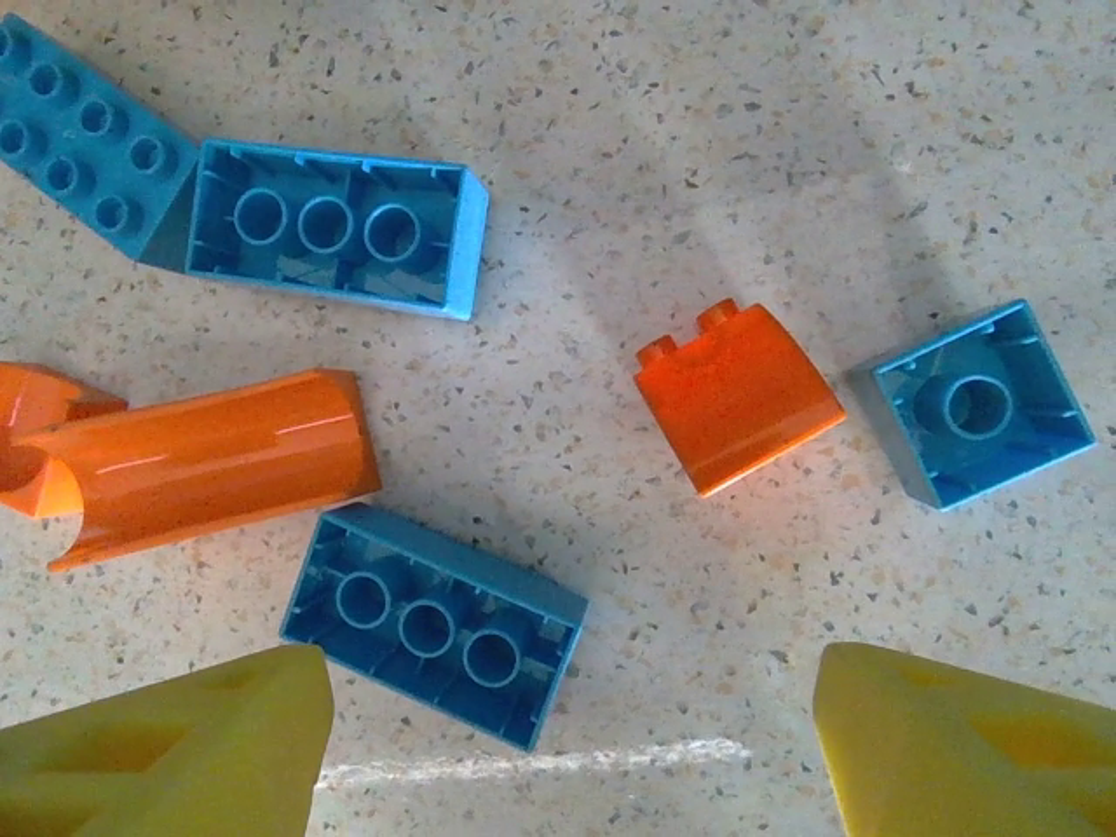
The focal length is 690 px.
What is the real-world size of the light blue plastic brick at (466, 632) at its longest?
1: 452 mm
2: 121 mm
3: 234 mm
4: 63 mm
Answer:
4: 63 mm
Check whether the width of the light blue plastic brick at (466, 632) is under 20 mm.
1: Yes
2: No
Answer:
2: No
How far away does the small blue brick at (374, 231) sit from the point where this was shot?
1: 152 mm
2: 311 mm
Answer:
1: 152 mm
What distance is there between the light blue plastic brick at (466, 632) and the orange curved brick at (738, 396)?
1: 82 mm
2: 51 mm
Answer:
1: 82 mm
